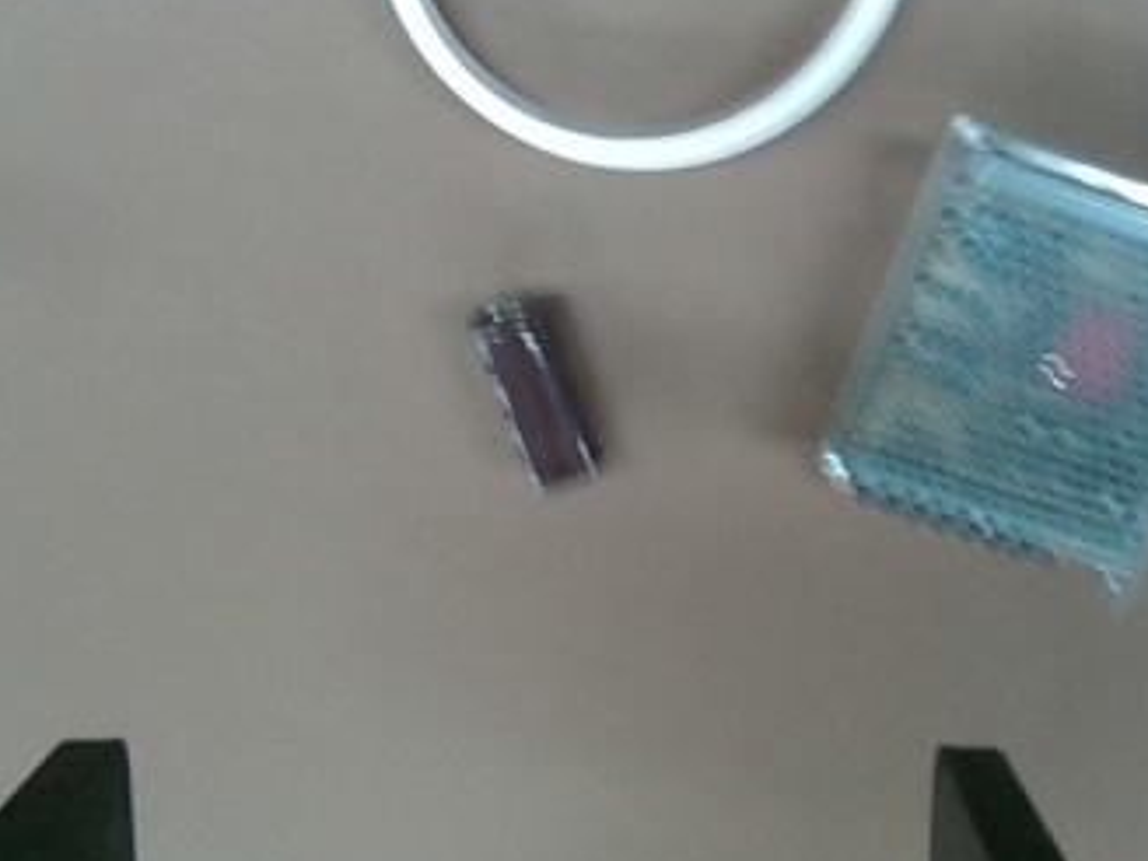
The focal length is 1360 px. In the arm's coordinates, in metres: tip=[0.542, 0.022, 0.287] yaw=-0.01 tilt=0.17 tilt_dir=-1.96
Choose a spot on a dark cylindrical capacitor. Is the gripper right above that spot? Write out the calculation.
Dark cylindrical capacitor: at (537, 393)
Where the gripper would land: (643, 268)
Gap right in the image ≈ -0.036 m
Gap up in the image ≈ -0.039 m
Image right, in the arm's axes = (cos(yaw), sin(yaw)) = (cos(-0.01), sin(-0.01)) = (1.000, -0.010)
Image up, in the arm's axes = (-sin(yaw), cos(yaw)) = (0.010, 1.000)
Move = gap right × image right + gap up × image up = -0.036 × (1.000, -0.010) + (-0.039) × (0.010, 1.000) = (-0.036, -0.039) m
Target = tip + move = (0.542, 0.022) + (-0.036, -0.039) = (0.506, -0.017) m
Length of the move = √((-0.036)² + (-0.039)²) = 0.053 m
Lined up (within 0.02 m)? 0.053 ≥ 0.02, so no
